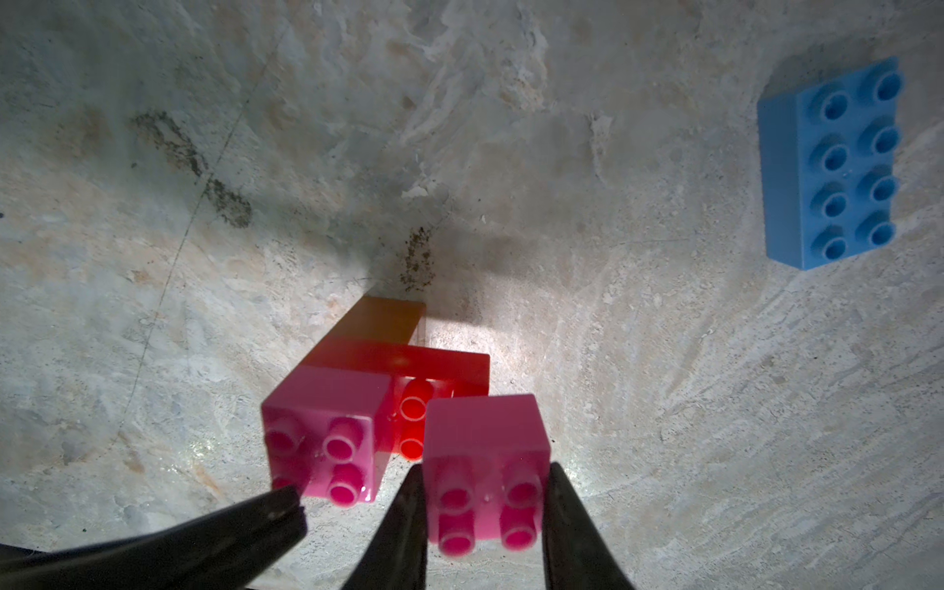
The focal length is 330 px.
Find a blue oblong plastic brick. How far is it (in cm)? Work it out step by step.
Position in the image: (831, 133)
Opposite edges: (829, 80), (841, 258)
Size in the image = √((841 − 829)² + (258 − 80)²) = 178 px
Actual size ≈ 6.0 cm
Distance from the camera = focal length × actual size ÷ size in the image = 330 × 6.0 ÷ 178 = 11.1 cm
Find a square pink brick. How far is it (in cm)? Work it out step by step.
Position in the image: (486, 453)
Opposite edges: (423, 479), (549, 472)
Size in the image = √((549 − 423)² + (479 − 472)²) = 126 px
Actual size ≈ 3.1 cm
Distance from the camera = focal length × actual size ÷ size in the image = 330 × 3.1 ÷ 126 = 8.1 cm
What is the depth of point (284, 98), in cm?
13.2
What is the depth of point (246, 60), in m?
0.128
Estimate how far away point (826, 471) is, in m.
0.189
